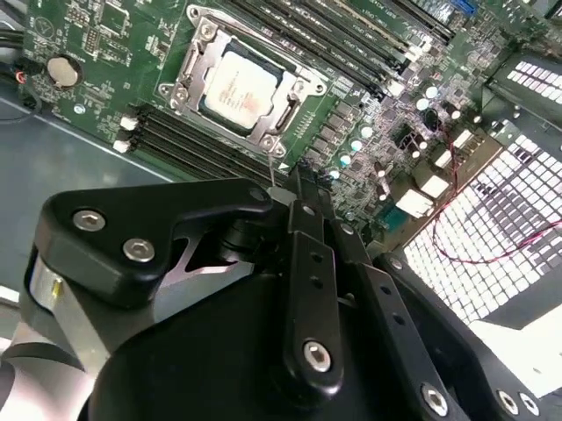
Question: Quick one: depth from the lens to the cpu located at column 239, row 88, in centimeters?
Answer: 26

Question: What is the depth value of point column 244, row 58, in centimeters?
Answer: 25

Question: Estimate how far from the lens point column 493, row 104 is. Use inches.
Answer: 10

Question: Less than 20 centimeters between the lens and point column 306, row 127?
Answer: No

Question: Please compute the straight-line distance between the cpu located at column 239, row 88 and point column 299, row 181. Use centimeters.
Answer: 14

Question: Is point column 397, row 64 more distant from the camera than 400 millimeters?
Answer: No

